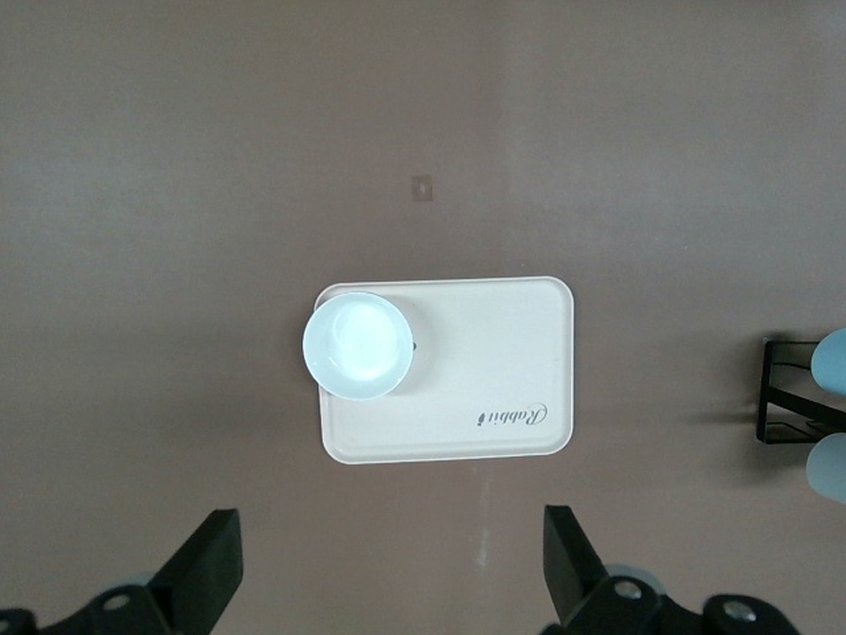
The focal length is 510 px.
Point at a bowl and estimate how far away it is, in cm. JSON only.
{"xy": [356, 348], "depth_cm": 59.3}
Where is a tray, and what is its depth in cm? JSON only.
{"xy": [502, 359], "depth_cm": 62.1}
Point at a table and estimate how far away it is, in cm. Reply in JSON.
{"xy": [390, 556], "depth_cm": 65.0}
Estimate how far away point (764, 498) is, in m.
0.66
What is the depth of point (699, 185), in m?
0.60
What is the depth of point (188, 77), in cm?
56.5
